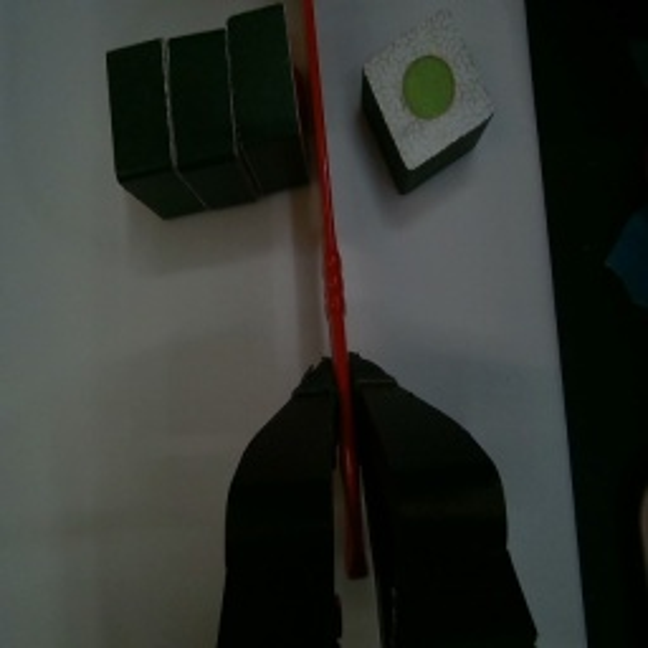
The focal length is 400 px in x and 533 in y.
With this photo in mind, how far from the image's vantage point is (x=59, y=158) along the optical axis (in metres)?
0.18

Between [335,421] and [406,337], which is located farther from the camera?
[406,337]

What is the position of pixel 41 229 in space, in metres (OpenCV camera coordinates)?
(-0.127, -0.032, 0.174)

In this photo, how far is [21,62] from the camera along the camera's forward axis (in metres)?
0.18

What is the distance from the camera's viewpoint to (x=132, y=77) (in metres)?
0.13

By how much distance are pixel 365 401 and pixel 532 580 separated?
10.7 centimetres

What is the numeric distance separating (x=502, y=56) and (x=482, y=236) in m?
0.06

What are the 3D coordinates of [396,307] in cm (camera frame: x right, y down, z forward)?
(2.9, -0.5, 16.8)

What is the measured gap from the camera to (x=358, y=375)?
117 mm

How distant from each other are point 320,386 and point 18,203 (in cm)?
16.0

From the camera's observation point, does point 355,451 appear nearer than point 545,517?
Yes

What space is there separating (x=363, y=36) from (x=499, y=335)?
0.11 meters

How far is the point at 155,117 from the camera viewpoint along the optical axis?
0.424ft

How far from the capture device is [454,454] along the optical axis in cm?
7.8

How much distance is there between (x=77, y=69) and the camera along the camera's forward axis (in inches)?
7.03

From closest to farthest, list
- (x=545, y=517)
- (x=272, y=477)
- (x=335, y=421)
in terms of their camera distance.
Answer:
(x=272, y=477) < (x=335, y=421) < (x=545, y=517)

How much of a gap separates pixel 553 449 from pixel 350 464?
9.7cm

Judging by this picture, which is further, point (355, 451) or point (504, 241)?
point (504, 241)

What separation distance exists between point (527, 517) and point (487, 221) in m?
0.09

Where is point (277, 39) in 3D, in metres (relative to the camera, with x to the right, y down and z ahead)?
(-0.016, -0.071, 0.130)

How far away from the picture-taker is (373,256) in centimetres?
16.8

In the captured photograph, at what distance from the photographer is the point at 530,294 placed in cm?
16.5

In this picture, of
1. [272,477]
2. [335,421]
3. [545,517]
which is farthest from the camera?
[545,517]
